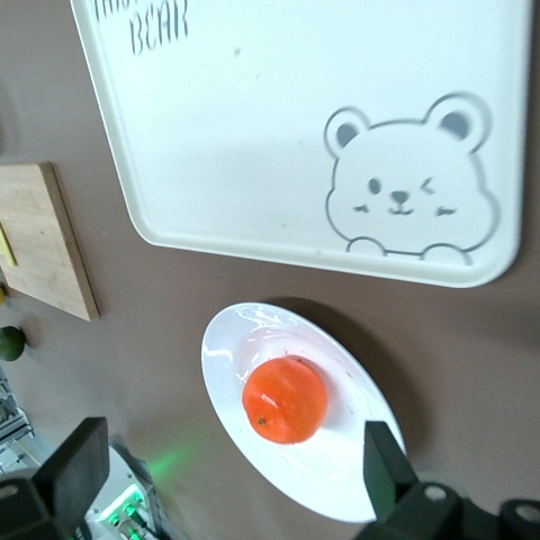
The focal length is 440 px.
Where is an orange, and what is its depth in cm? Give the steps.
Position in the image: (285, 401)
Opposite edges: (242, 400), (329, 400)
Size in pixels = 329 - 242 = 87 px
Real size ≈ 7.4 cm
Depth = focal length × real size / size in pixels = 440 × 7.4 / 87 = 37.4 cm
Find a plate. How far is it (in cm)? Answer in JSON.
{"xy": [243, 347], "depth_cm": 42.1}
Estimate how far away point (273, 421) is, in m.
0.35
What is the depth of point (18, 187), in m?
0.64
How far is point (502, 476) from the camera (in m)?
0.31
